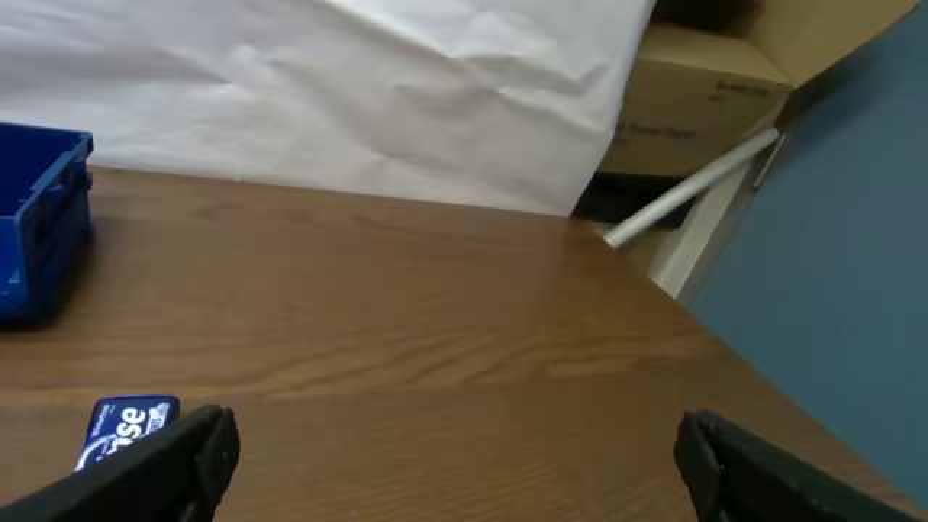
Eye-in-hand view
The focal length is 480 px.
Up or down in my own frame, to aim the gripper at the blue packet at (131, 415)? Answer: down
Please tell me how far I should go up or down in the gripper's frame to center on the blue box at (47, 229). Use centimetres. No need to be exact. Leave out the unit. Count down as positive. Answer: 5
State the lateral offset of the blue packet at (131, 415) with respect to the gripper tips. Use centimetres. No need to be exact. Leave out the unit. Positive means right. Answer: -18
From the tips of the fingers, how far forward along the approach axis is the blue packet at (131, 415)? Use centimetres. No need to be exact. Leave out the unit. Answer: 10
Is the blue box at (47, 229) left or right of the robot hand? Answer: left
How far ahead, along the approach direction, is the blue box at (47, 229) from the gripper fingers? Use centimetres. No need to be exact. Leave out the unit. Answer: 21
